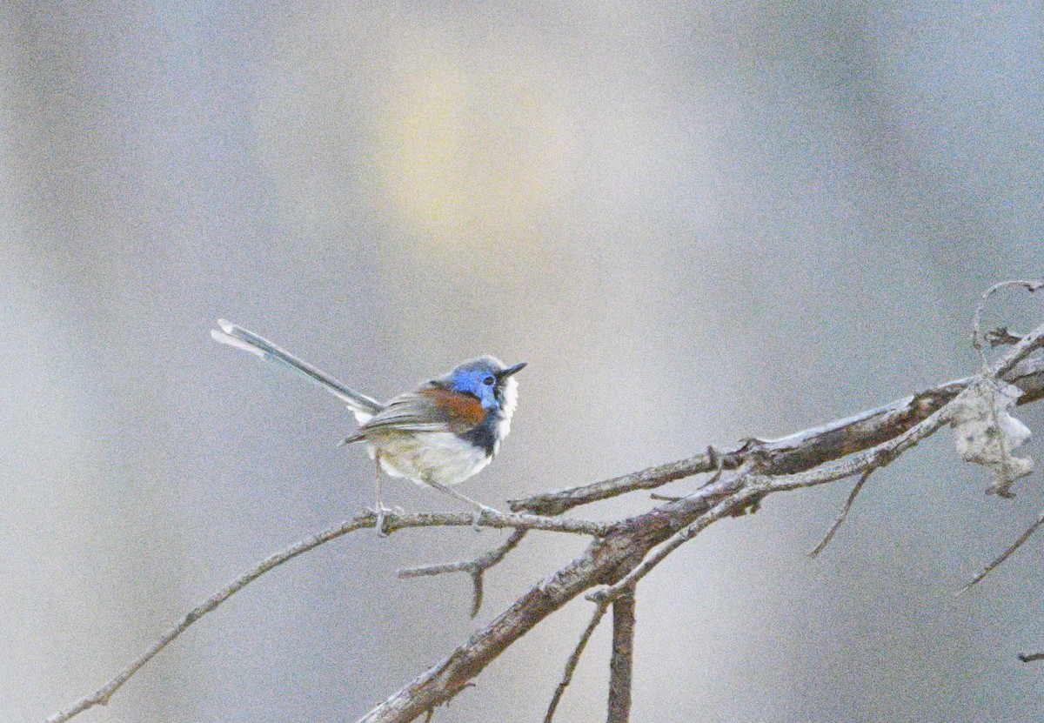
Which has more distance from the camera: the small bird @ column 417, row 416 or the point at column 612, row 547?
the small bird @ column 417, row 416

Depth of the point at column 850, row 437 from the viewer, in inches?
17.4 inches

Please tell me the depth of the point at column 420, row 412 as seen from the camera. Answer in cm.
59.7 centimeters

